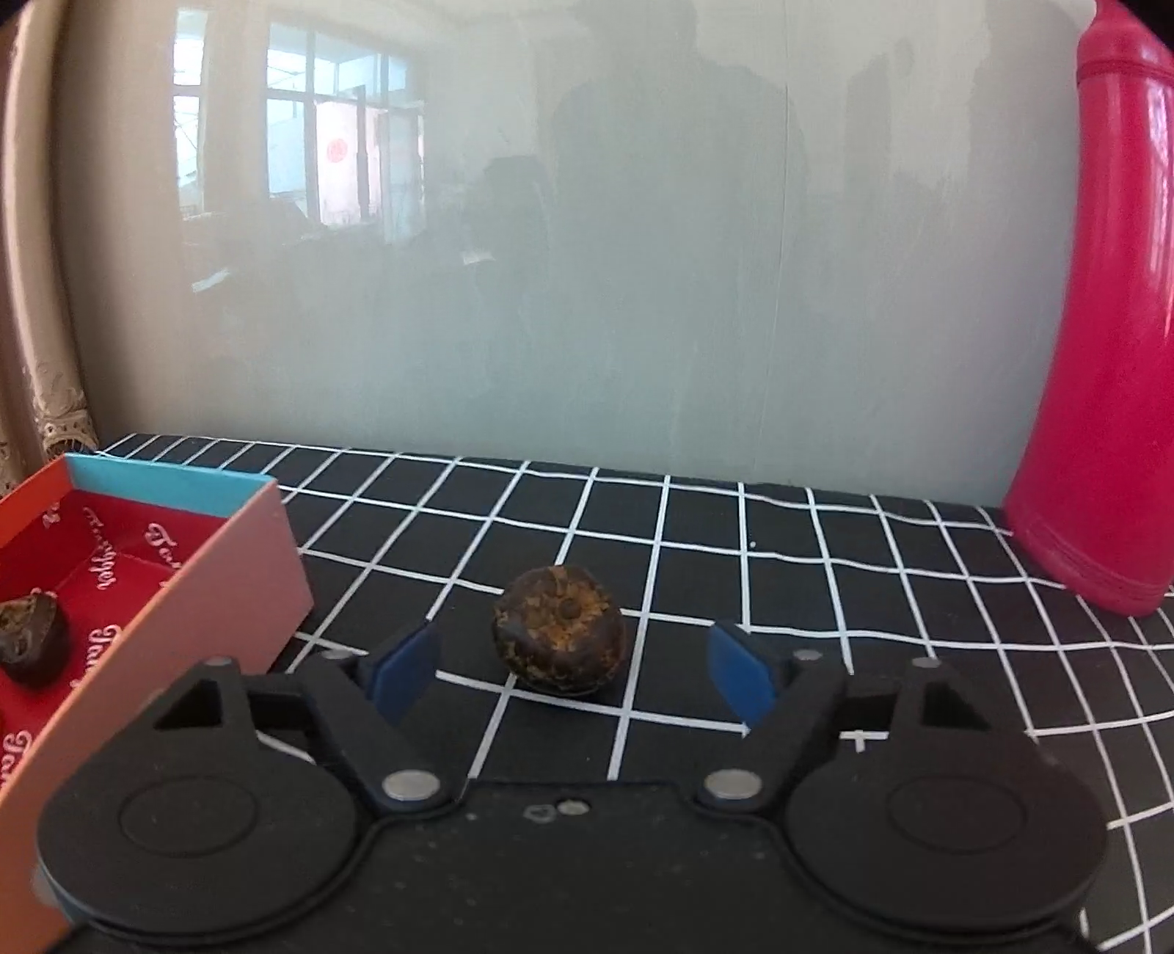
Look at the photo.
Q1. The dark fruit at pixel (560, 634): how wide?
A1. About 4.4 cm across.

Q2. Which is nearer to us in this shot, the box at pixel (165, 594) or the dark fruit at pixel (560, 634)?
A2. Going with the box.

